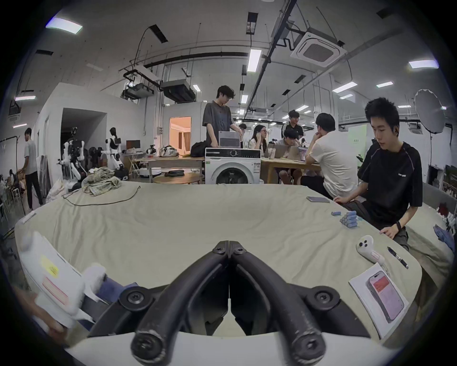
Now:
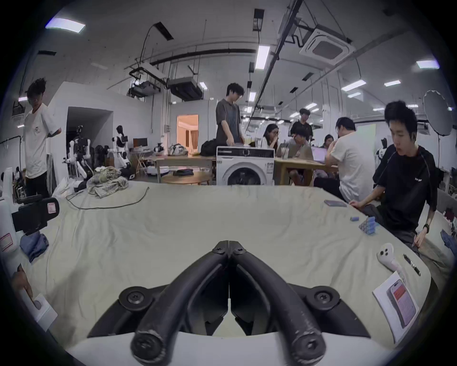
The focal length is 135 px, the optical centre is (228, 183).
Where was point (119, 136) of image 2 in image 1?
[112, 138]
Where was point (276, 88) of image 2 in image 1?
[268, 91]
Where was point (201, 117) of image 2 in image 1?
[193, 119]
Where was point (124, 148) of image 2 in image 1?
[117, 150]
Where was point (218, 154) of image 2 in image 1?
[206, 155]
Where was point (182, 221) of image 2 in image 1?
[168, 214]
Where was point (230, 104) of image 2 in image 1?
[220, 106]
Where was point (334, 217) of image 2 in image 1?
[314, 211]
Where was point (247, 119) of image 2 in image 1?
[240, 121]
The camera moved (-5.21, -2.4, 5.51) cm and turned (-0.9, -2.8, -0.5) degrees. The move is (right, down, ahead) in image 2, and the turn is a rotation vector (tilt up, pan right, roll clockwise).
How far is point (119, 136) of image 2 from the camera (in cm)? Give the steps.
Match in image 1: (112, 138)
Lens distortion: too large to triangulate
Estimated depth ≈ 273.3 cm
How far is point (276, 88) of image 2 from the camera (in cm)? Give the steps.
Match in image 1: (268, 91)
Lens distortion: too large to triangulate
Estimated depth ≈ 669.4 cm
